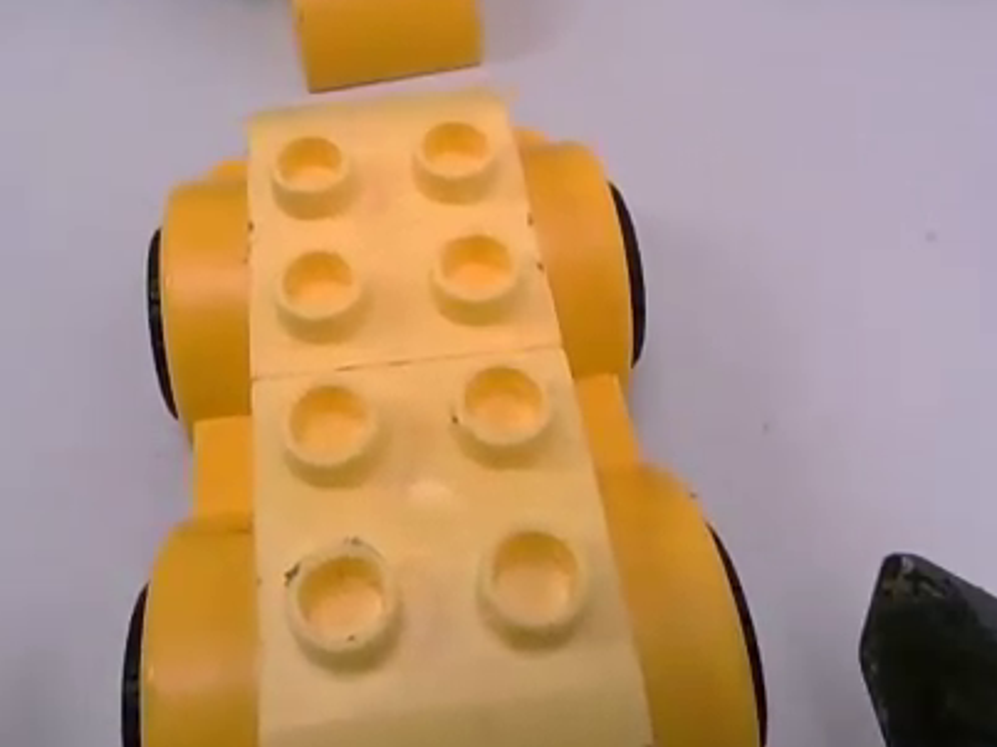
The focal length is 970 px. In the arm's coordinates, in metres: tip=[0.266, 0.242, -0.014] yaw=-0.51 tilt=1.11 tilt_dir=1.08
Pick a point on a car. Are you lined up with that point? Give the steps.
Car: at (411, 327)
Where the gripper would land if lowered straight down: (396, 616)
Error right in the image: about 0.002 m
Error up in the image: about 0.024 m
Image right, in the arm's axes = (cos(yaw), sin(yaw)) = (cos(-0.51), sin(-0.51)) = (0.873, -0.488)
Image up, in the arm's axes = (-sin(yaw), cos(yaw)) = (0.488, 0.873)
Move = error right * image right + error up * image up = 0.002 * (0.873, -0.488) + 0.024 * (0.488, 0.873) = (0.013, 0.020) m
Target = tip + move = (0.266, 0.242) + (0.013, 0.020) = (0.279, 0.262) m
Length of the move = sqrt(0.013^2 + 0.020^2) = 0.024 m
Lined up (within 0.02 m)? 0.024 >= 0.02, so no
